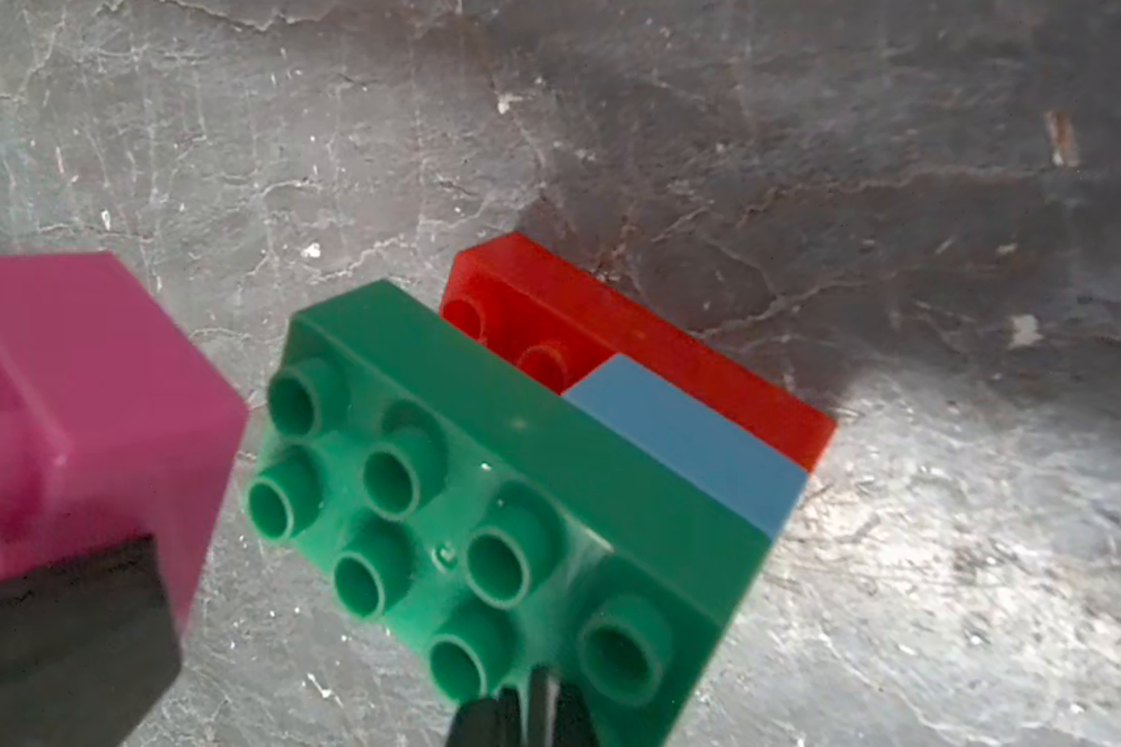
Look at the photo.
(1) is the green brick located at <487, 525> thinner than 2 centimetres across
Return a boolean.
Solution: false
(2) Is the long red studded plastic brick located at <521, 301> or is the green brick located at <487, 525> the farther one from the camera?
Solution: The more distant is the long red studded plastic brick.
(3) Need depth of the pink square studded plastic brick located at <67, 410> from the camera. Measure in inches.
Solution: Its depth is about 3.3 inches.
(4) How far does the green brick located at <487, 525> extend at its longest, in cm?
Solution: That's around 6.0 centimetres.
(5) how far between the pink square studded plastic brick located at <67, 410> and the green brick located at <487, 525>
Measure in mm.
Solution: They're about 45 millimetres apart.
